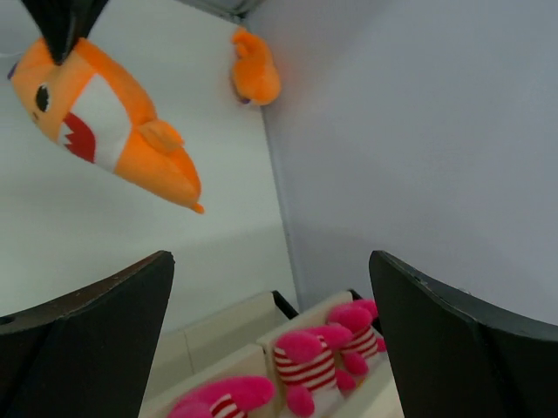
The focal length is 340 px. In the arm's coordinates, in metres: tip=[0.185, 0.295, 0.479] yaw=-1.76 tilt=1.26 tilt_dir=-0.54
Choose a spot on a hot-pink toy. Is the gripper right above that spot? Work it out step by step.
Hot-pink toy: at (231, 396)
Where the gripper would land: (17, 278)
Error right in the image ≈ 0.140 m
Error up in the image ≈ -0.120 m
Image right, in the arm's axes = (cos(yaw), sin(yaw)) = (cos(-1.76), sin(-1.76)) = (-0.188, -0.982)
Image up, in the arm's axes = (-sin(yaw), cos(yaw)) = (0.982, -0.188)
Move = error right × image right + error up × image up = 0.140 × (-0.188, -0.982) + (-0.120) × (0.982, -0.188) = (-0.144, -0.115) m
New position = tip + move = (0.185, 0.295) + (-0.144, -0.115) = (0.041, 0.180) m
Length of the move = √((-0.144)² + (-0.115)²) = 0.184 m
Lined up (within 0.02 m)? 0.184 ≥ 0.02, so no
